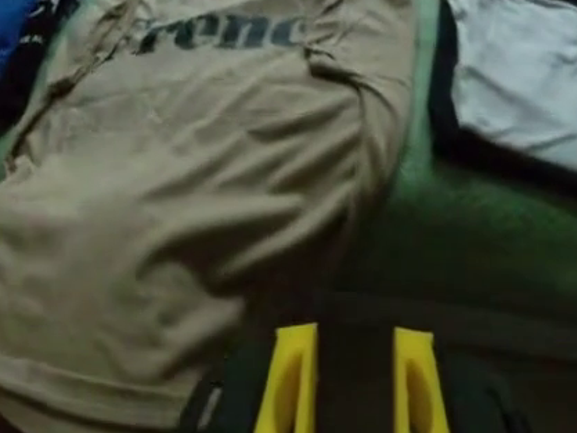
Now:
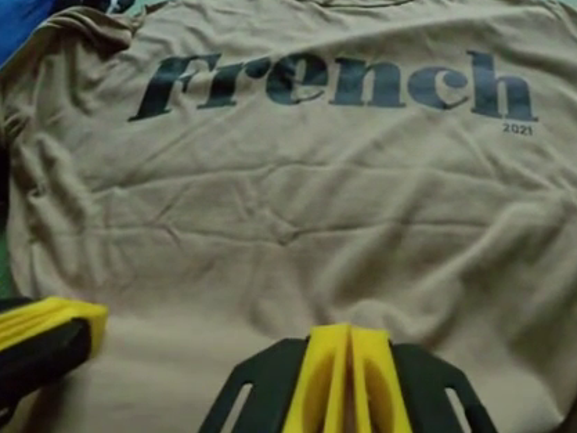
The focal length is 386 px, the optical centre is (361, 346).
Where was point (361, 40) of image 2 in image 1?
[247, 3]
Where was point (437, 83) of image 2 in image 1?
[293, 30]
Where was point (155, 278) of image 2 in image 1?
[84, 158]
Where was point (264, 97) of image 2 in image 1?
[174, 47]
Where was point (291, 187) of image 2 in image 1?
[170, 100]
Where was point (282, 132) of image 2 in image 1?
[177, 68]
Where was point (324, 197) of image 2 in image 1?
[186, 104]
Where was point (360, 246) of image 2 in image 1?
[197, 130]
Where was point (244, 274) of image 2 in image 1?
[131, 151]
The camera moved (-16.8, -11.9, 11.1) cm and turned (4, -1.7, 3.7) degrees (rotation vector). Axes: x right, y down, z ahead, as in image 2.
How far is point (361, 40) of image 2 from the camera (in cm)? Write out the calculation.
Match in image 1: (247, 3)
Lens distortion: too large to triangulate
Depth ≈ 31.5 cm
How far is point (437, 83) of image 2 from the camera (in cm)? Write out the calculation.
Match in image 1: (293, 30)
Lens distortion: too large to triangulate
Depth ≈ 30.5 cm
